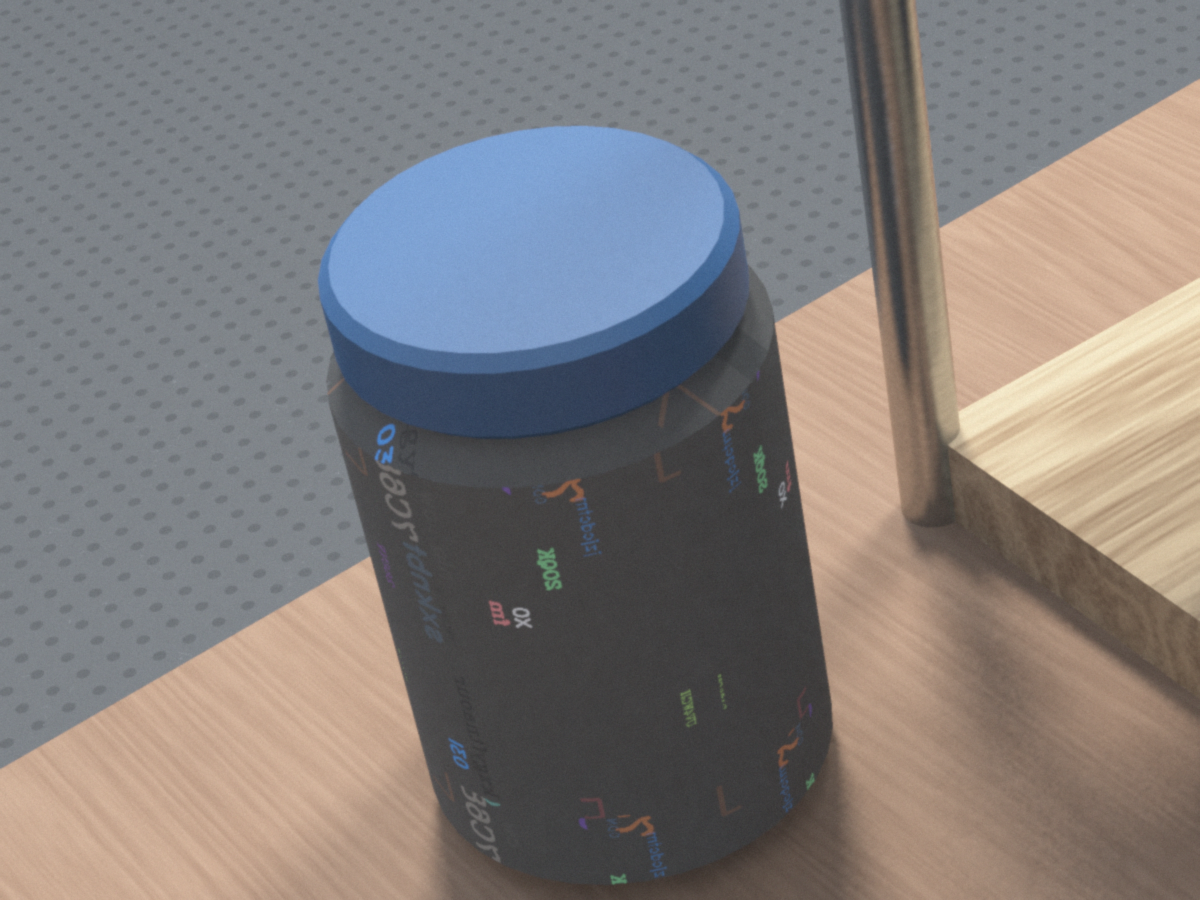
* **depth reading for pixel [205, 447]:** 64.8 inches
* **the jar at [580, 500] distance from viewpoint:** 15.8 inches
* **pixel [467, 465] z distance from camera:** 15.8 inches
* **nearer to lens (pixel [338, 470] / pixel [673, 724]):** pixel [673, 724]
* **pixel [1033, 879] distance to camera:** 17.4 inches
